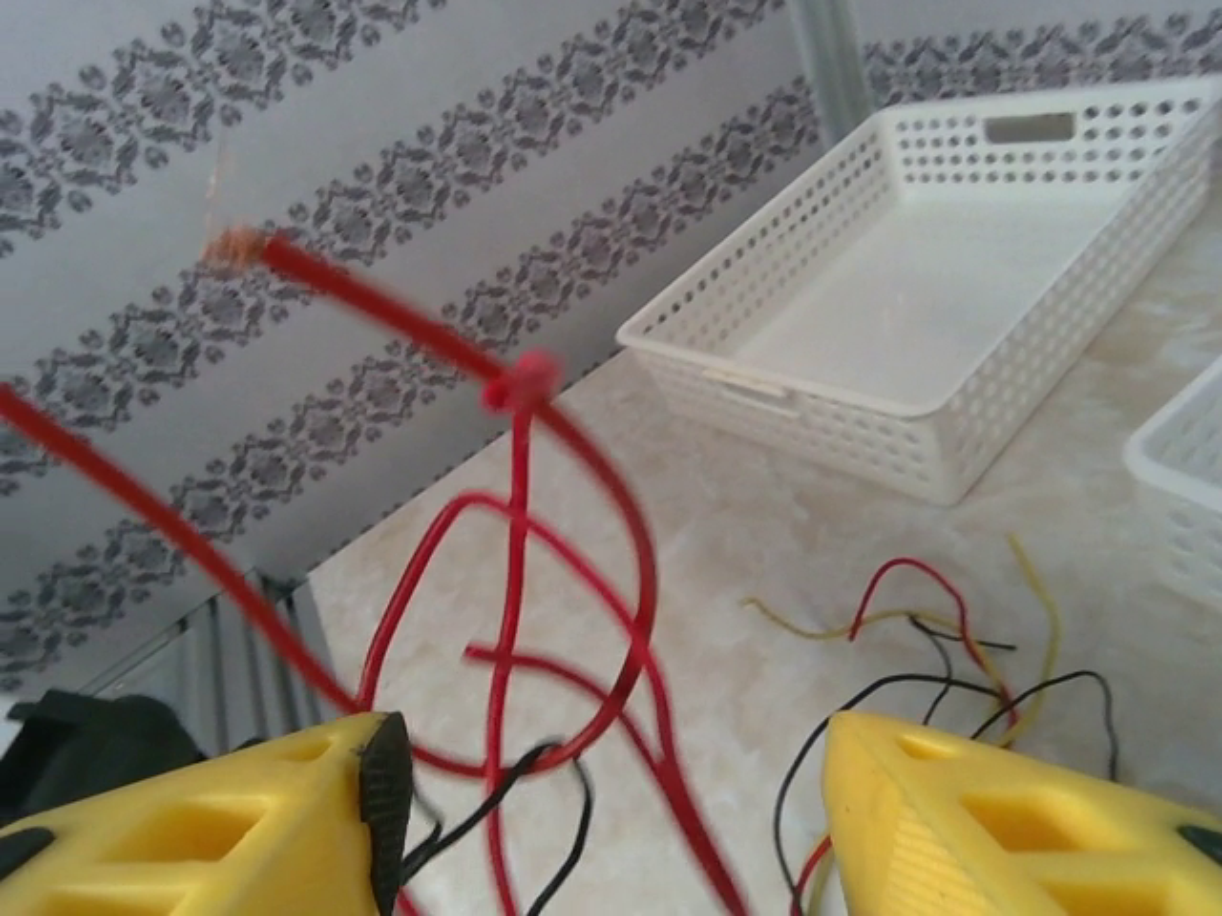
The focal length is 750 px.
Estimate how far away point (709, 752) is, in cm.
36.0
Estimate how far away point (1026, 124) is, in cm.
55.2
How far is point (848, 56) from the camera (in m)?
0.72
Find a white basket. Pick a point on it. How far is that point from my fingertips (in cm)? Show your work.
Where the fingertips would meet: at (616, 749), depth ≈ 9.3 cm
White basket: at (884, 323), depth ≈ 54.9 cm
Ahead = object depth - fingertip depth = 54.9 - 9.3 = 45.6 cm
Right of the fingertips ≈ 20.0 cm
Down from the fingertips ≈ -14.0 cm
Total distance = sqrt(ahead^2 + right^2 + down^2) = sqrt(45.6^2 + 20.0^2 + (-14.0)^2) = 51.7 cm
